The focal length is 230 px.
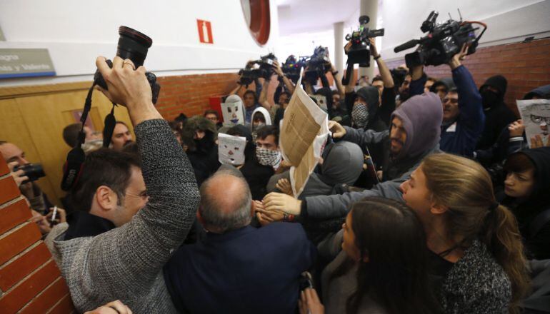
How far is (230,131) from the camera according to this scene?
102 inches

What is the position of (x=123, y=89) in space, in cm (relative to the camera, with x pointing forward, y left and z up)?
(68, 45, 20)

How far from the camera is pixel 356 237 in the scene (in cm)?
96

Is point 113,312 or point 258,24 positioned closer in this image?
point 113,312

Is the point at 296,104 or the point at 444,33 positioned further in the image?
the point at 444,33

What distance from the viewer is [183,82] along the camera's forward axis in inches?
171

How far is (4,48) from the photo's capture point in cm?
233

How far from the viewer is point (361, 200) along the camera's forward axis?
1.01 meters

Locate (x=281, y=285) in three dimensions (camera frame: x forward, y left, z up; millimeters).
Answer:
(1075, -28, -602)

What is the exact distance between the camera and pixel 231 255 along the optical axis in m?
1.03

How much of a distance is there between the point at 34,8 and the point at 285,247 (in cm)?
370

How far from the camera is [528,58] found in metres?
3.38

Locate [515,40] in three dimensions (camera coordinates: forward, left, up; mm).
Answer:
(3564, -3739, 1817)

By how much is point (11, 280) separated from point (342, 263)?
121cm

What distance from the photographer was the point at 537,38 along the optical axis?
321 cm

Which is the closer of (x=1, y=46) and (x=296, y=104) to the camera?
(x=296, y=104)

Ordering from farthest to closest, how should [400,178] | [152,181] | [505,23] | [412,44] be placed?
1. [505,23]
2. [412,44]
3. [400,178]
4. [152,181]

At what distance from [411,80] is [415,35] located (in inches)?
199

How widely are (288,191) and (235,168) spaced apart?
566 millimetres

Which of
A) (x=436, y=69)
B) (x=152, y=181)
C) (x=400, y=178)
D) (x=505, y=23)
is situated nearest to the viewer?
(x=152, y=181)

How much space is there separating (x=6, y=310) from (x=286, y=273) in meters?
0.96

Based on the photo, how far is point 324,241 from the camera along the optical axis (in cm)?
144

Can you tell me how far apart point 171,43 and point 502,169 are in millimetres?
4823
